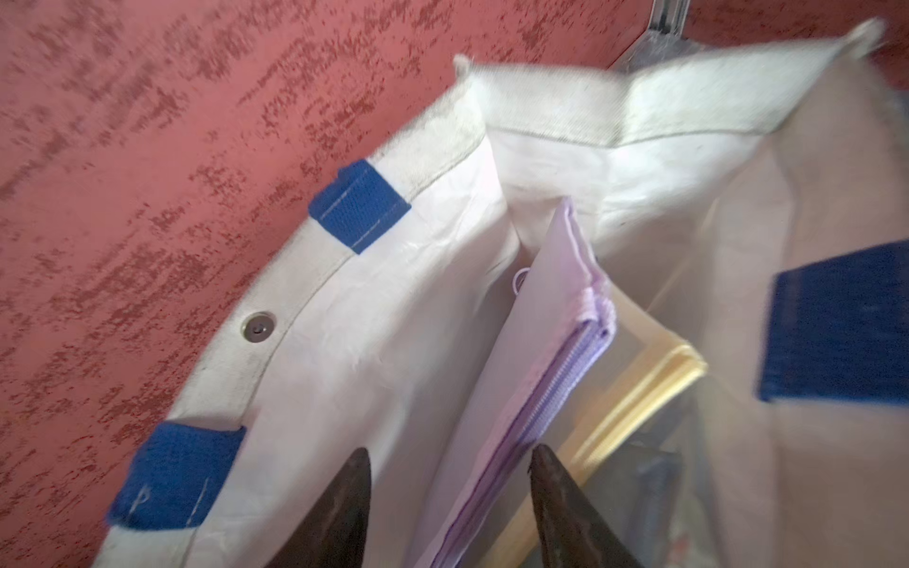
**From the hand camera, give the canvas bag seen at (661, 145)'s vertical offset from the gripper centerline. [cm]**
7.5 cm up.

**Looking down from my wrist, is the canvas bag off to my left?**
No.

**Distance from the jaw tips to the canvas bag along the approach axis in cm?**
8.4 cm.

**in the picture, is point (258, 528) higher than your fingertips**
No.

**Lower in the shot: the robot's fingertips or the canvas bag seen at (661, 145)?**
The robot's fingertips.

